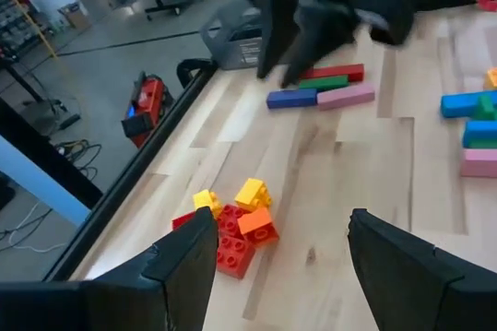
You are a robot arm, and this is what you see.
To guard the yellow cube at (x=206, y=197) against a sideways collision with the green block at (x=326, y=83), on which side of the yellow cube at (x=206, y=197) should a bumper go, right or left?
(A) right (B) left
(A)
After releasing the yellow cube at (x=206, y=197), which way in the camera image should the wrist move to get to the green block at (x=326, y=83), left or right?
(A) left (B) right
(B)
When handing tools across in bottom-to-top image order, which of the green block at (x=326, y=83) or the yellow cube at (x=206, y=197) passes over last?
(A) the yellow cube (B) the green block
(B)
